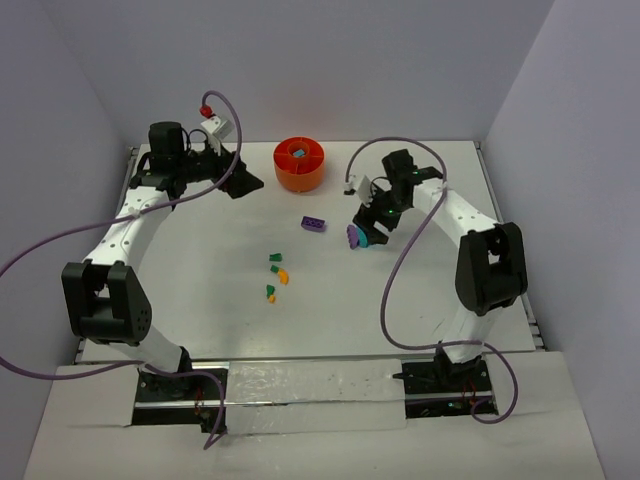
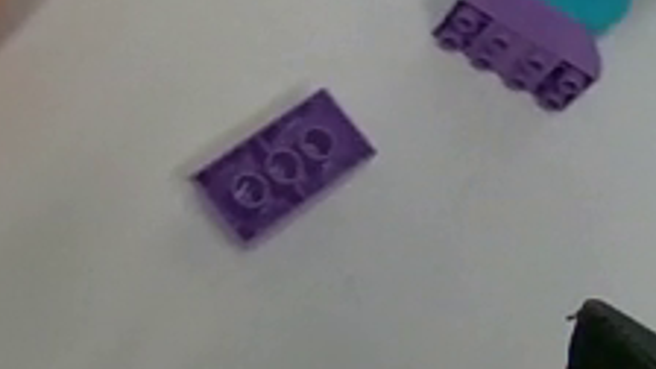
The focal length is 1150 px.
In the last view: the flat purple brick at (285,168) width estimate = 0.032 metres
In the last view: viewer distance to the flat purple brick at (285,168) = 0.415 metres
